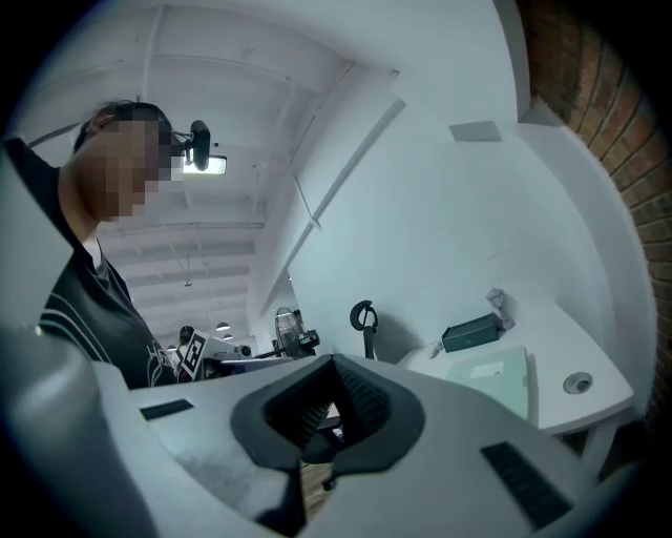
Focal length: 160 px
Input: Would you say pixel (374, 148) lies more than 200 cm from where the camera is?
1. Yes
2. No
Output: 2. No
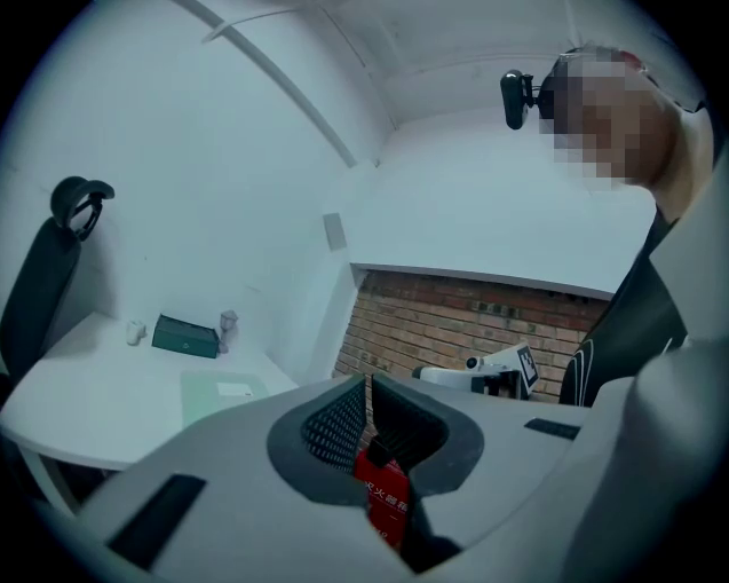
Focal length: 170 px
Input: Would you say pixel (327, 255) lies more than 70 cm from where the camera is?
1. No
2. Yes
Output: 2. Yes
